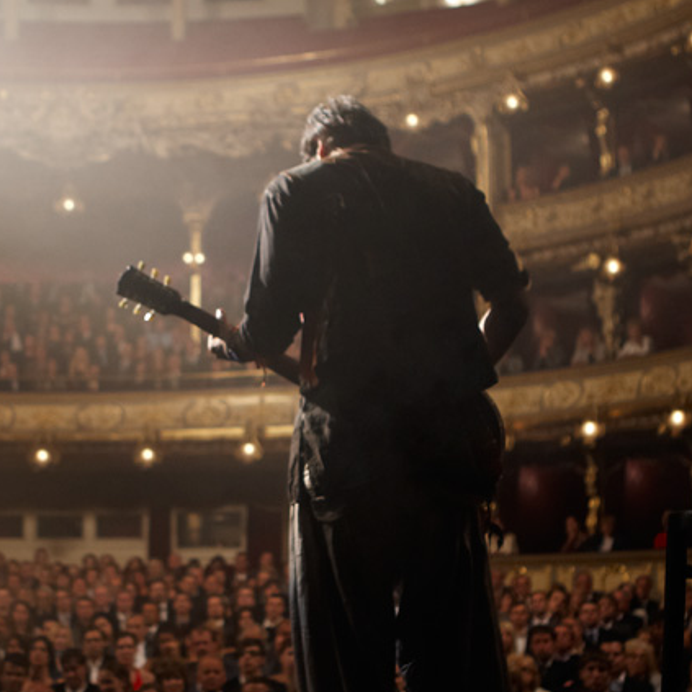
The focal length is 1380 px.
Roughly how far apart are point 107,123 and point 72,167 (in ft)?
3.08

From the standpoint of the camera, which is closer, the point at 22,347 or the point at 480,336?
the point at 480,336

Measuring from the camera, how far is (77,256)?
2367 cm

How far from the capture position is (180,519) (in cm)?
2173

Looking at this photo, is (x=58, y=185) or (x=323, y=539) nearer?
(x=323, y=539)

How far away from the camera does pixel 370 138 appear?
2990 mm

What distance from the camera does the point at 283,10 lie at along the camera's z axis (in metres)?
24.2

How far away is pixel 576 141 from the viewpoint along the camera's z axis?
66.0ft

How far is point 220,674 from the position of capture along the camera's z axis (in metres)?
7.35

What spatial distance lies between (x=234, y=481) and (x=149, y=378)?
103 inches

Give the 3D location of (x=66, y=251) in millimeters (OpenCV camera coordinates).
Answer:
(-4787, -1621, 23624)

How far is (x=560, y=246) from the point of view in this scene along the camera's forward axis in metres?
18.2

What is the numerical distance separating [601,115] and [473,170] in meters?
1.96

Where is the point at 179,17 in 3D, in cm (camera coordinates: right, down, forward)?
(-279, -550, 2322)

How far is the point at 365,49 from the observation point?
20.1 meters

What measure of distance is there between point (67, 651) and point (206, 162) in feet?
47.1

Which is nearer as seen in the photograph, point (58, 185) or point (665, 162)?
point (665, 162)

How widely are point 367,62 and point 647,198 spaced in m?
4.71

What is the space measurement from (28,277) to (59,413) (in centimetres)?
473

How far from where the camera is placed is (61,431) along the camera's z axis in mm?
19601

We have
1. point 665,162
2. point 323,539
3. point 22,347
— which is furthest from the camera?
point 22,347

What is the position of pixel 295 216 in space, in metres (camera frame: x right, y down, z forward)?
(-0.10, -0.26, 2.81)

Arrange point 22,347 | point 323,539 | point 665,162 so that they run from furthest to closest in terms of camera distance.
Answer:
1. point 22,347
2. point 665,162
3. point 323,539
